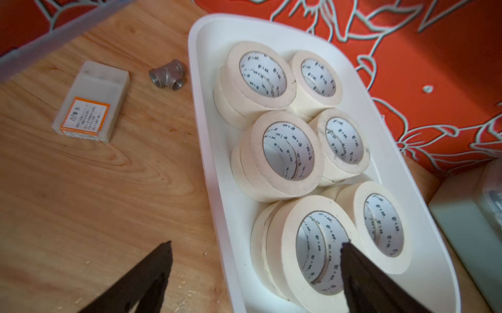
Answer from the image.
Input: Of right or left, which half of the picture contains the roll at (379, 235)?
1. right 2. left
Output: 1
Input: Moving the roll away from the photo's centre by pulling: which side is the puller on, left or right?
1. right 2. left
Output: 1
